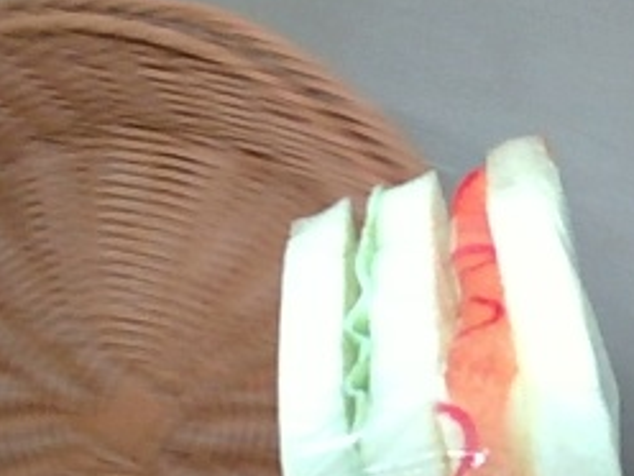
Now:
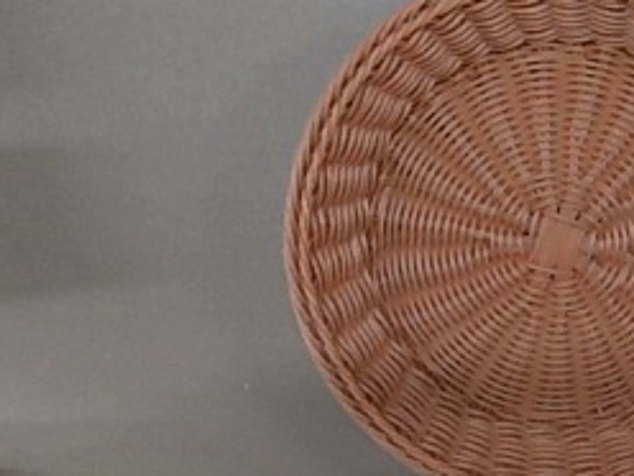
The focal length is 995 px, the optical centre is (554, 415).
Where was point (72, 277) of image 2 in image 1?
out of view
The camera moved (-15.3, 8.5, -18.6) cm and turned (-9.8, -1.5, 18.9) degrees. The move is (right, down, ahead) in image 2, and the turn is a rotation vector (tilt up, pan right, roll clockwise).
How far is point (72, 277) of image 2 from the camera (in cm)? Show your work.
Same point in image 1: out of view, so can't triangulate
Depth ~ 59.2 cm
